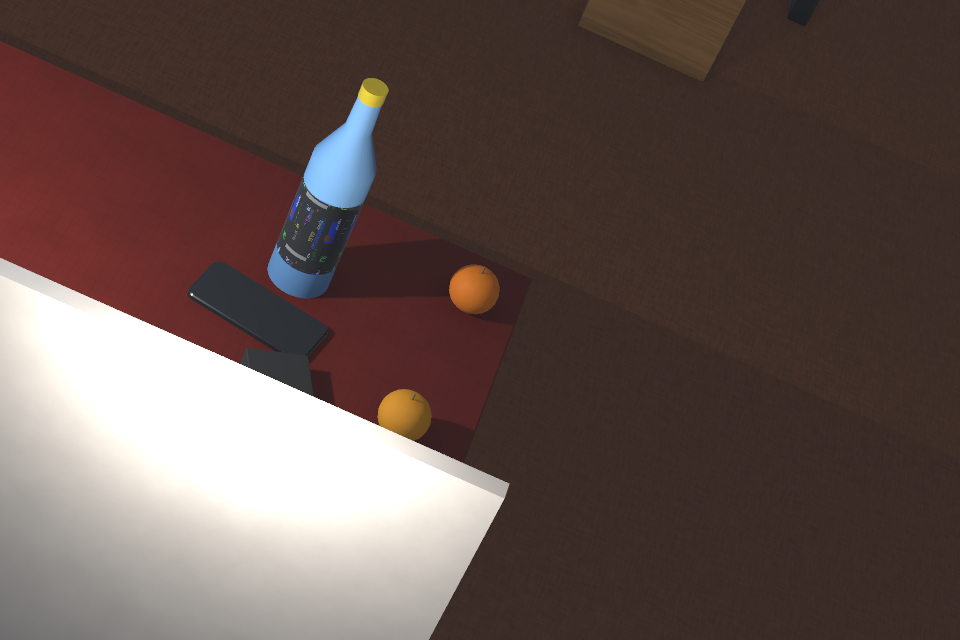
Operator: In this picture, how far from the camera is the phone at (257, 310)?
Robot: about 9.3 ft
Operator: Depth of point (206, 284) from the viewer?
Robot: about 9.3 ft
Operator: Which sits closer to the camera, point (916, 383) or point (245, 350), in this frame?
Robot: point (245, 350)
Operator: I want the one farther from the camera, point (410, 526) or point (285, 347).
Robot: point (285, 347)
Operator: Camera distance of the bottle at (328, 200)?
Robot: about 9.1 ft
